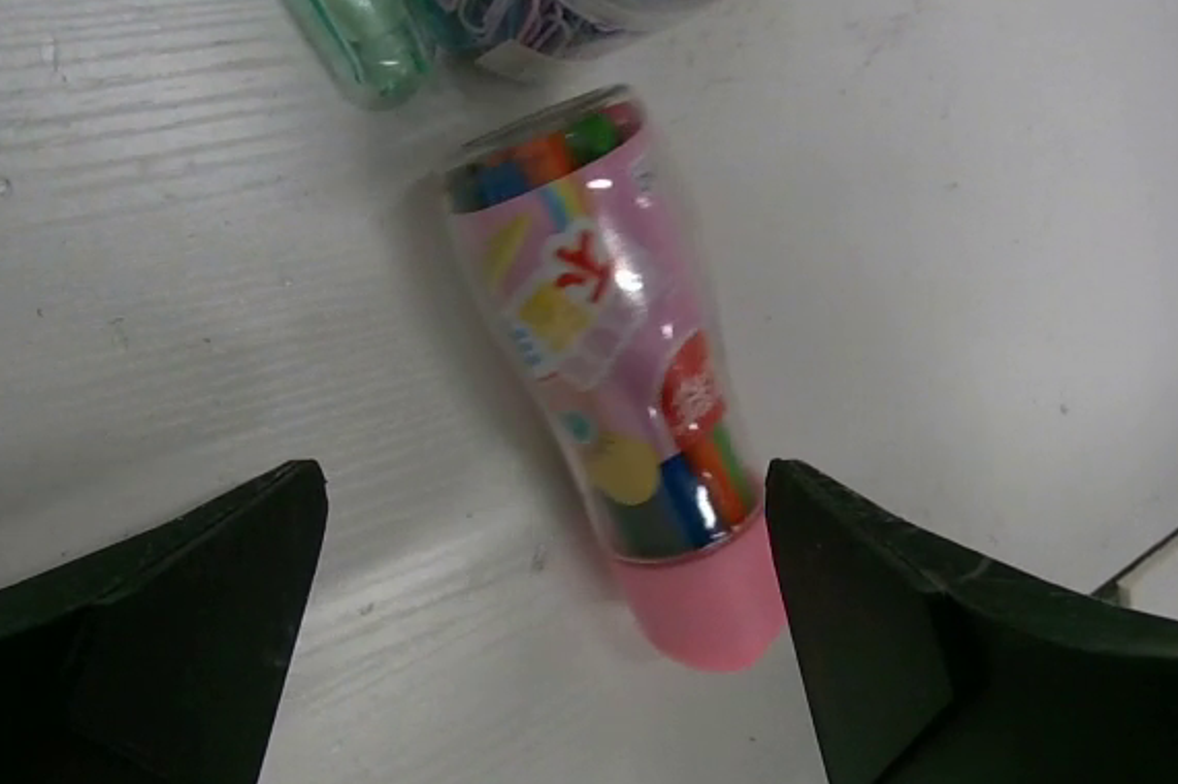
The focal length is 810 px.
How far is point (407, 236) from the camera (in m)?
0.173
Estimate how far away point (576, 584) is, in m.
0.203
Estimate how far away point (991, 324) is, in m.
0.286
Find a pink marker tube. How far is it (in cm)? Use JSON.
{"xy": [572, 248], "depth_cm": 14.7}
